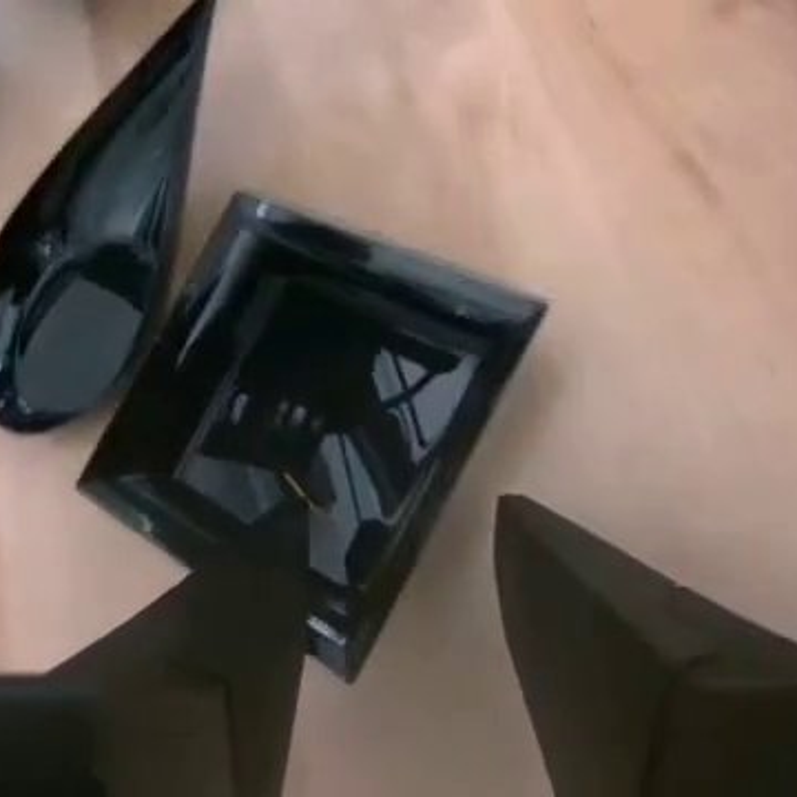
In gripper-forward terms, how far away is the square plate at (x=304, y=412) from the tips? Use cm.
Looks like 1.8cm.
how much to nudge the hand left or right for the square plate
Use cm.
Just about 1.6cm to the left.
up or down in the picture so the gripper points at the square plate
It's up.
